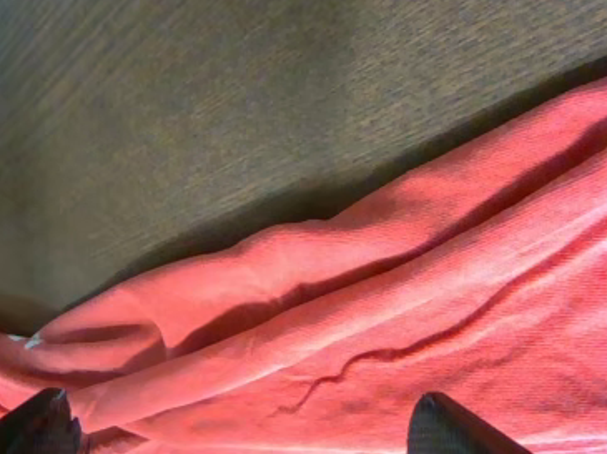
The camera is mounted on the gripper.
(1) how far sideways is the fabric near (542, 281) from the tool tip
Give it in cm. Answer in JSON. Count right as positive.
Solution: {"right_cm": 8.4}
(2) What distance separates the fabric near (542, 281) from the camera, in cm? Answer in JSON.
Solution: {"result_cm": 15.0}
